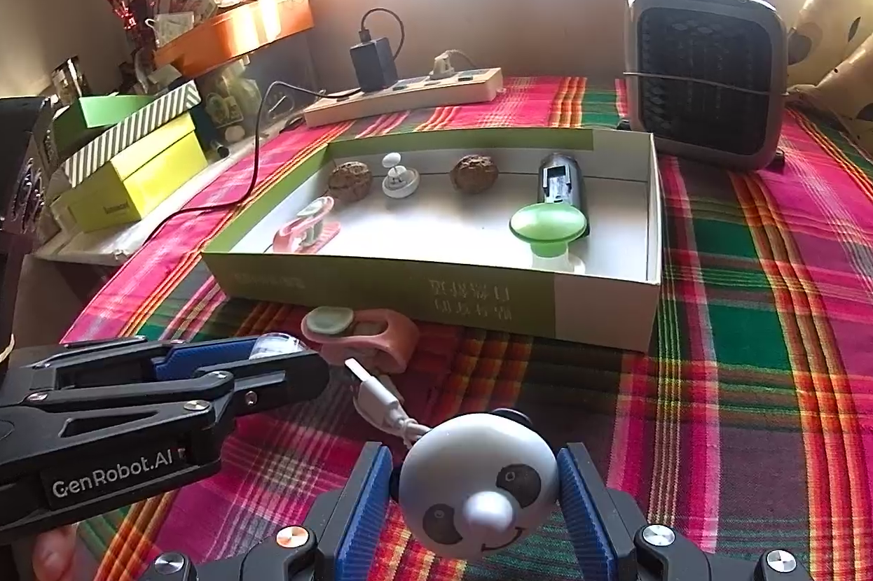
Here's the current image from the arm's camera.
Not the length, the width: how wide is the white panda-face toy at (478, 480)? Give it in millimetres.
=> Around 43 mm.
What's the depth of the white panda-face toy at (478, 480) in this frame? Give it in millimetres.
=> Around 106 mm.
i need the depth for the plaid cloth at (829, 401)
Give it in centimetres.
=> Around 12.6 cm.
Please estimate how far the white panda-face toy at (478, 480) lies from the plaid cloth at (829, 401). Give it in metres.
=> Around 0.143 m.
